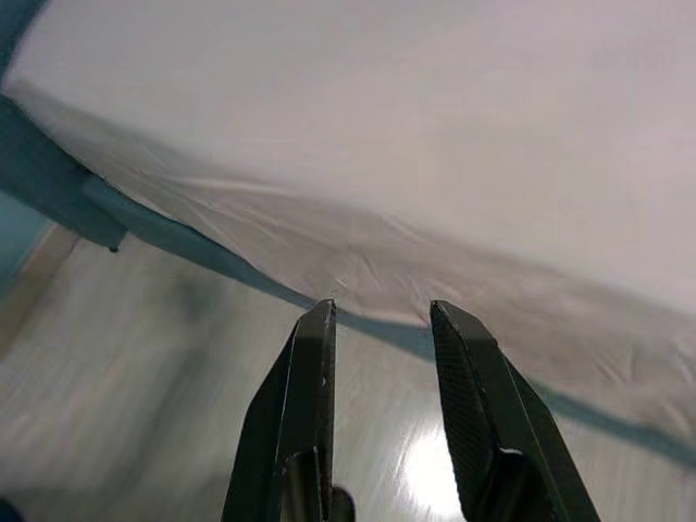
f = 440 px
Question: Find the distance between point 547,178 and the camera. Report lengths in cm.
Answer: I'd estimate 31.8 cm.

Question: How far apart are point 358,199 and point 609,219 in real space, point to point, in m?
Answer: That's roughly 0.174 m.

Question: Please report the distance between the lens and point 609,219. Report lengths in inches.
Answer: 11.9 in from the camera.

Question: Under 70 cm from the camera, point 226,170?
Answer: yes

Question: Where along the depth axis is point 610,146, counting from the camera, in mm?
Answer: Maybe 325 mm.

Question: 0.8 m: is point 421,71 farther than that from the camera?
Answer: no

